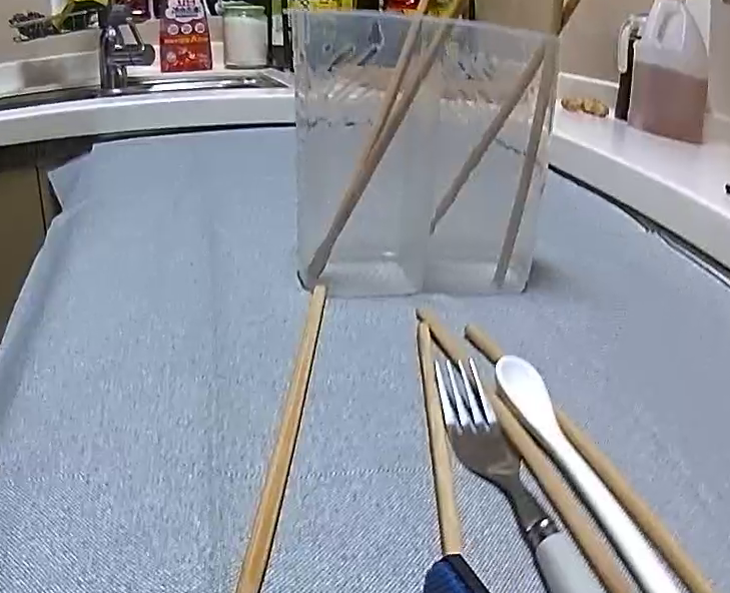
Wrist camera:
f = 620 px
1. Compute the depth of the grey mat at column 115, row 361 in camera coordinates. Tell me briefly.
Measured from the camera, the grey mat at column 115, row 361 is 10.4 in away.
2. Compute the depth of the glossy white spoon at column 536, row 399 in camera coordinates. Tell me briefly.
Measured from the camera, the glossy white spoon at column 536, row 399 is 9.8 in away.
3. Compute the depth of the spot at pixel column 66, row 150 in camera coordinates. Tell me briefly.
Measured from the camera, the spot at pixel column 66, row 150 is 27.8 in away.
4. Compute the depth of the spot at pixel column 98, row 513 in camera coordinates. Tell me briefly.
Measured from the camera, the spot at pixel column 98, row 513 is 7.0 in away.
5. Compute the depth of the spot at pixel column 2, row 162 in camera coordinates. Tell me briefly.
Measured from the camera, the spot at pixel column 2, row 162 is 27.0 in away.
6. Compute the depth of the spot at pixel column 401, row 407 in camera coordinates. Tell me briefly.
Measured from the camera, the spot at pixel column 401, row 407 is 9.9 in away.
